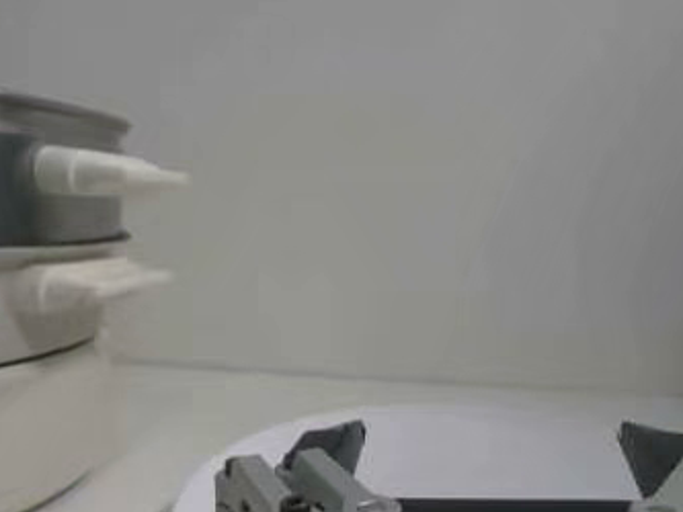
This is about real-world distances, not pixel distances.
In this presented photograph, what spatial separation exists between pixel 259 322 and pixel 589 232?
0.36m

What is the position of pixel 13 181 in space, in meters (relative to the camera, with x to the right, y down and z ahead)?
(-0.155, -0.036, 0.358)

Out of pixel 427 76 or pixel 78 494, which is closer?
pixel 78 494

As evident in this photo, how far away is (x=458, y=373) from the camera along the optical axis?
27.94 inches

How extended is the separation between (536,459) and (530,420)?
0.05m

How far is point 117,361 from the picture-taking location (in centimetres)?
73.8

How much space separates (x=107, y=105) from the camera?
2.330 ft

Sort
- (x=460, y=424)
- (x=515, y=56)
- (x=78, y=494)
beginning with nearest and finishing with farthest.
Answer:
1. (x=78, y=494)
2. (x=460, y=424)
3. (x=515, y=56)

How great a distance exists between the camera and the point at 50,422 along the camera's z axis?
39.8 centimetres

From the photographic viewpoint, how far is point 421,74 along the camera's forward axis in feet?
2.22

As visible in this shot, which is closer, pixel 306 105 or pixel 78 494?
pixel 78 494

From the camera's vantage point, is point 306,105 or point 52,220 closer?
point 52,220

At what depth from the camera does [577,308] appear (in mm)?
692

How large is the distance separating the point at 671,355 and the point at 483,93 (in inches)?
13.86

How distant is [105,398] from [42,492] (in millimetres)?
75

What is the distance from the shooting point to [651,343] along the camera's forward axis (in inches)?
27.14

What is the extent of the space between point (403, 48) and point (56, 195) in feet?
1.32

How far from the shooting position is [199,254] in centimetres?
72.1

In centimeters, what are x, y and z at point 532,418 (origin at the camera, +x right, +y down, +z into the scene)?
(15.1, 12.9, 51.1)

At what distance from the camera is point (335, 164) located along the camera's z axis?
0.69 metres

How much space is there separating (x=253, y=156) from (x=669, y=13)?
1.479ft

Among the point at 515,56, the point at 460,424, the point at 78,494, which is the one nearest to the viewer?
the point at 78,494

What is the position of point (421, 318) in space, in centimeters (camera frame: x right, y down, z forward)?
(8.6, 6.6, 70.7)
